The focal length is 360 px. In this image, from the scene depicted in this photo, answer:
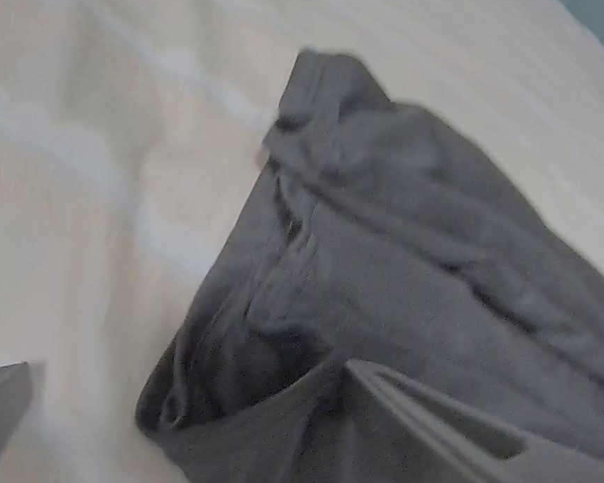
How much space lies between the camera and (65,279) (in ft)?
0.33

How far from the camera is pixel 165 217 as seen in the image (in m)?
0.12

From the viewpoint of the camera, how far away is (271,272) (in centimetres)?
13.2

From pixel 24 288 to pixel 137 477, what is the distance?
0.07 metres

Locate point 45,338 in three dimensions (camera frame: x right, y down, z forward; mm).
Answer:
(-75, 33, 91)

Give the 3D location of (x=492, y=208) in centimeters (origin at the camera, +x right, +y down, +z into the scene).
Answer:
(11.2, -1.6, 21.1)

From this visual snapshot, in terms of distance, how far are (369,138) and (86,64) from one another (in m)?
0.14

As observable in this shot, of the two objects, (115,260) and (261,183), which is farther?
(261,183)

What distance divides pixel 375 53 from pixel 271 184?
0.503ft

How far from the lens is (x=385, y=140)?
0.17m

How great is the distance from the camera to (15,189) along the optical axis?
0.10 metres

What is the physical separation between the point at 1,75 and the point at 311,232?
149mm

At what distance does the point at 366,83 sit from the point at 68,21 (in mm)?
158

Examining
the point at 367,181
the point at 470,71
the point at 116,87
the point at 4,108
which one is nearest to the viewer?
the point at 4,108

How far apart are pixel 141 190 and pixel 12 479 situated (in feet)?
0.35

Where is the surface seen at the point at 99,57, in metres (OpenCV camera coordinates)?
(-0.088, -0.084, 0.133)

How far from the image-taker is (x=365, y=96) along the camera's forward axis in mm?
185

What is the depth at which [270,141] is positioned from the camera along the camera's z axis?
0.16 m

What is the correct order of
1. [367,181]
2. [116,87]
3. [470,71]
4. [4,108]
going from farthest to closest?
[470,71], [367,181], [116,87], [4,108]

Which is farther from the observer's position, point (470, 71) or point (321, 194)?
point (470, 71)

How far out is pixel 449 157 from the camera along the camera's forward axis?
0.666 ft

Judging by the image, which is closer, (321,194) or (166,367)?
(166,367)

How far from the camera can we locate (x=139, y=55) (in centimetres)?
14.6
